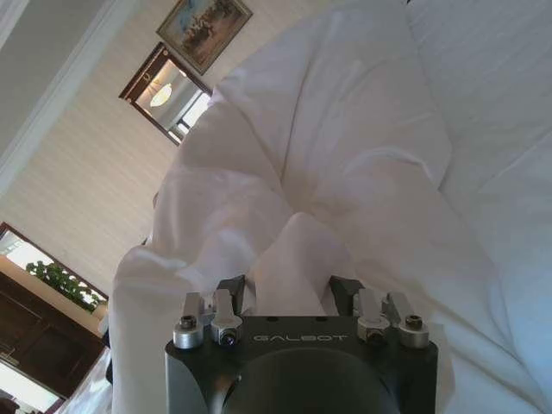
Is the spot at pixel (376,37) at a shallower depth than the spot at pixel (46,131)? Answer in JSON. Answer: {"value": true}
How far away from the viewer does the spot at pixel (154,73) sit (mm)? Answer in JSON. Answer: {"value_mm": 3441}
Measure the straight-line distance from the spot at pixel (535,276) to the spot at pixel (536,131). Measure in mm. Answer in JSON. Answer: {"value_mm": 168}
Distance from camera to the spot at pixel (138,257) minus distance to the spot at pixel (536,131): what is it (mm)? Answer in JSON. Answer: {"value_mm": -51}
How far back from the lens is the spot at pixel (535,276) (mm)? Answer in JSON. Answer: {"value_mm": 240}
